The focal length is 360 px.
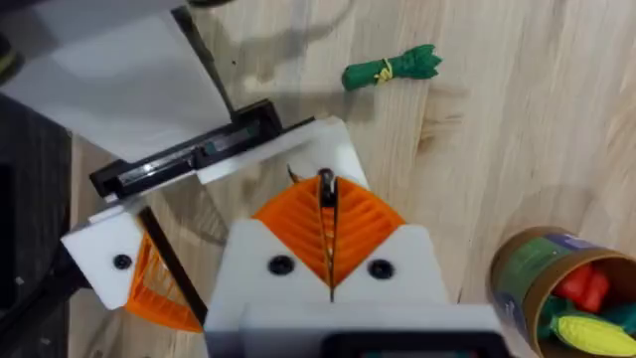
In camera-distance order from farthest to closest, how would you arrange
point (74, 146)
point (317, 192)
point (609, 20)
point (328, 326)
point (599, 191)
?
point (599, 191)
point (609, 20)
point (74, 146)
point (317, 192)
point (328, 326)

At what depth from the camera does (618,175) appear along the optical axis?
1.462 feet

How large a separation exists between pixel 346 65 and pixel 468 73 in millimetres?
136

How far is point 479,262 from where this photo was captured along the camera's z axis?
0.445 meters

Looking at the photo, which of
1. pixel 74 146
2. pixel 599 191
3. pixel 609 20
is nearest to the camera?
pixel 74 146

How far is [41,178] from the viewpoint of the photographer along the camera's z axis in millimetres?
1205

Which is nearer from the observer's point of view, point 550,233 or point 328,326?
point 328,326

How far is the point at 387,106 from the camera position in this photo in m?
0.395

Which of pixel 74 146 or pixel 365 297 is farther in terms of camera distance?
pixel 74 146

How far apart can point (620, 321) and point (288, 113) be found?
0.408 metres

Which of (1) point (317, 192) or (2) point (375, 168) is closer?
(1) point (317, 192)

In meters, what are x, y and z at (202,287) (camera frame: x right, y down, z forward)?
(-0.135, 0.129, 0.410)

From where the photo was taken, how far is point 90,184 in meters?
0.377

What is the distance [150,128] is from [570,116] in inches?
17.81

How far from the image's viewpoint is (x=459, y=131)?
16.14 inches

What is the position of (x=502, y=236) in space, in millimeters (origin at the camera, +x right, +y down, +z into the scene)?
(219, 76, 442)

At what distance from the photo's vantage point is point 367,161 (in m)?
0.404

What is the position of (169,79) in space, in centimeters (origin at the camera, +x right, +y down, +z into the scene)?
(-6.0, -3.7, 14.2)

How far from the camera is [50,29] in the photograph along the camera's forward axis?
0.100 meters

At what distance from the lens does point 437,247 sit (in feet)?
1.425

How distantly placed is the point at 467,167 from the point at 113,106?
37.4 cm

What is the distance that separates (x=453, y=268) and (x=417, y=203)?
0.098 meters

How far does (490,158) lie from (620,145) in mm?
167
